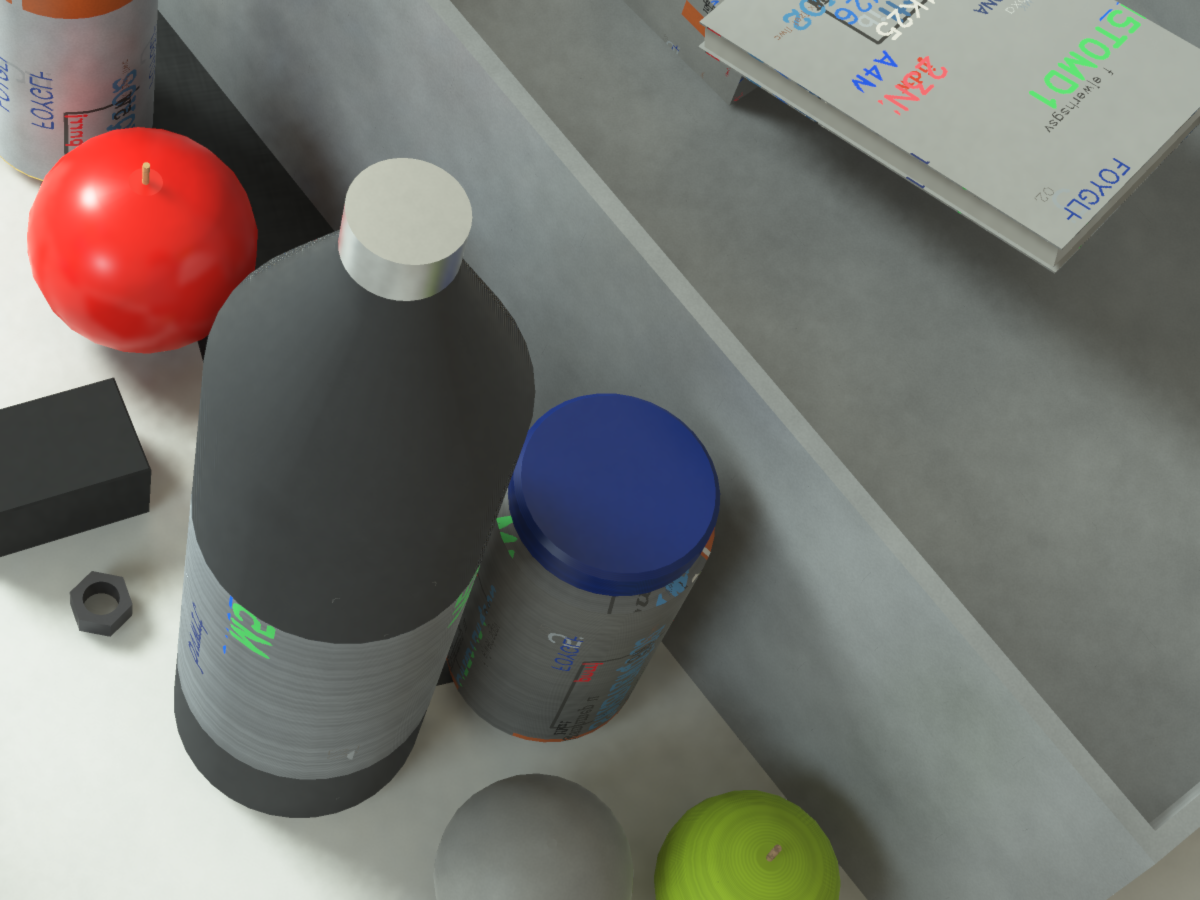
Of the jar @ (x=584, y=566) and the bottle @ (x=343, y=496), which has the smaller depth?
Answer: The bottle.
Of point (x=233, y=581) and the nut @ (x=98, y=587), which has the smaller depth?
Answer: Point (x=233, y=581).
Of point (x=15, y=830) and point (x=943, y=283), which has the smaller depth?
Answer: Point (x=15, y=830).
Estimate depth: point (x=738, y=351). I need it in cm.
Answer: 68.9 centimeters.
What's the range from the camera to point (x=554, y=434), in cm?
Answer: 69.5 centimeters.
